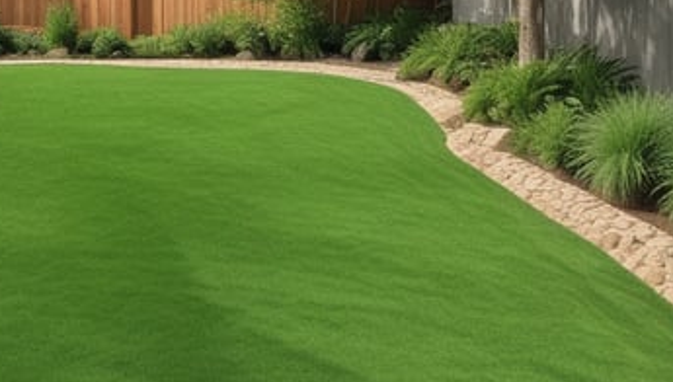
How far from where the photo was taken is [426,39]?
1484 centimetres

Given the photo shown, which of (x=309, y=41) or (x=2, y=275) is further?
(x=309, y=41)

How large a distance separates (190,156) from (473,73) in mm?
4969

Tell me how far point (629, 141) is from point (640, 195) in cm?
41

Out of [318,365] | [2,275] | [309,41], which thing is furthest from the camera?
[309,41]

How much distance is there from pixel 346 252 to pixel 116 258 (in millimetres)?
1328

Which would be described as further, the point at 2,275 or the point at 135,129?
the point at 135,129

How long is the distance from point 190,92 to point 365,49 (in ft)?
16.0

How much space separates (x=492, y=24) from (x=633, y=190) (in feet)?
28.9

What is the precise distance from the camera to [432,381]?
15.3 feet

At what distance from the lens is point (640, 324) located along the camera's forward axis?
5730 millimetres

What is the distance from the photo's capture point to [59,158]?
8.75 metres

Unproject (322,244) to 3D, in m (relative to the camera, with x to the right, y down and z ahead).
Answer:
(-0.08, 0.32, 6.70)

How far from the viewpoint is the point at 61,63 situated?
1546 centimetres

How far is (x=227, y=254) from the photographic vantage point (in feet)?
20.8

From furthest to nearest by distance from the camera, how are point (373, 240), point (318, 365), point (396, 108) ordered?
point (396, 108), point (373, 240), point (318, 365)

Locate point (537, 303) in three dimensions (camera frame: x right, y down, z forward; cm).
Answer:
(102, 57, 587)

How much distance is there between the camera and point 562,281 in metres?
6.33

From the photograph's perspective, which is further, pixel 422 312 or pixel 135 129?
pixel 135 129

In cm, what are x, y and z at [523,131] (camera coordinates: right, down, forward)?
(157, -50, 966)

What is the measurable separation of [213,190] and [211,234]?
3.98 ft

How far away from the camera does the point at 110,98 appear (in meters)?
11.8

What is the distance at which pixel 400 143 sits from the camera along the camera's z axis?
1008 cm
